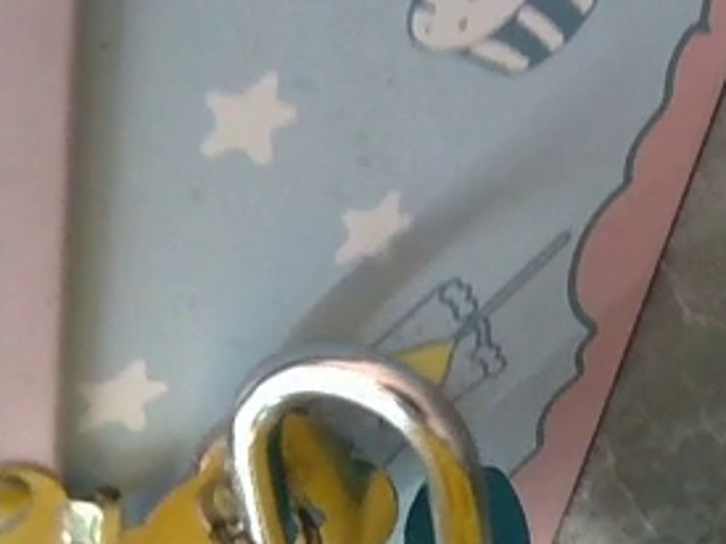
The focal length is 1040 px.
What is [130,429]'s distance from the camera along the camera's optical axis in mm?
86

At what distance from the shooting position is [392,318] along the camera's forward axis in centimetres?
9.2

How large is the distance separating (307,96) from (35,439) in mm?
34

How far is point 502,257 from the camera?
0.309ft

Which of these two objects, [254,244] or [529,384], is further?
[529,384]

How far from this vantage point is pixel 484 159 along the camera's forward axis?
0.286ft

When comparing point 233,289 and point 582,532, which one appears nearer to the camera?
point 233,289

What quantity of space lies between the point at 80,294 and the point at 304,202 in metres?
0.02

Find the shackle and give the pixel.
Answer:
(363, 392)

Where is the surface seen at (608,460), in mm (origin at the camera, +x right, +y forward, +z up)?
(28, 113, -21)

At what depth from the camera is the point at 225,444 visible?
0.09m

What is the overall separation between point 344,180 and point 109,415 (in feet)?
0.09

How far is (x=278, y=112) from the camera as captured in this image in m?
0.08

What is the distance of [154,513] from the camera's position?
8.9 cm

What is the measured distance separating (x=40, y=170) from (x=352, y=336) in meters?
0.03

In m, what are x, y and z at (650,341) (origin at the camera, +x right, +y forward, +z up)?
(0.030, 0.106, -0.007)

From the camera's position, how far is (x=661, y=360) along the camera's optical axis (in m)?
0.10
